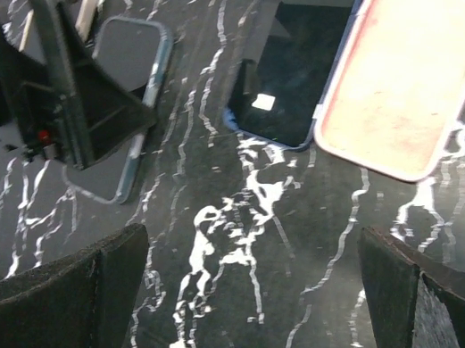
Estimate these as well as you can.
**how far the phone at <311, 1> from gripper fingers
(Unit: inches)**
7

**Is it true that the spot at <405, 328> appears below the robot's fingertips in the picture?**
yes

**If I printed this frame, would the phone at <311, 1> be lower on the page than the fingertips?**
no

